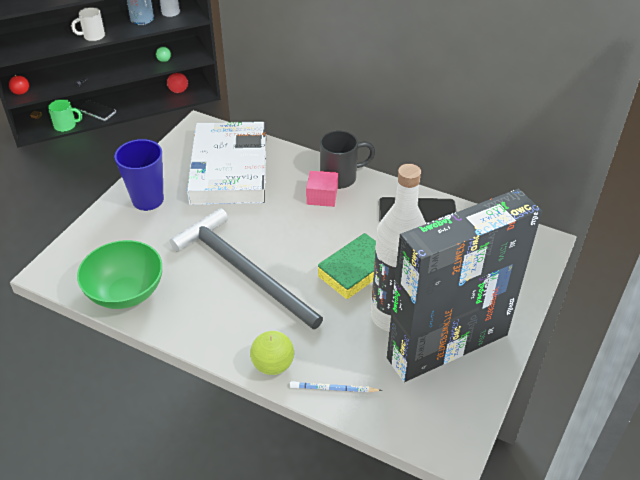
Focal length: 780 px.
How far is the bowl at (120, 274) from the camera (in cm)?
123.5
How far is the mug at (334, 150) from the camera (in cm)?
145.8
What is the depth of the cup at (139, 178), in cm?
141.3
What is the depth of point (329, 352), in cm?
121.2
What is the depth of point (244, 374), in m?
1.182
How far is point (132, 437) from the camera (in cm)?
215.9
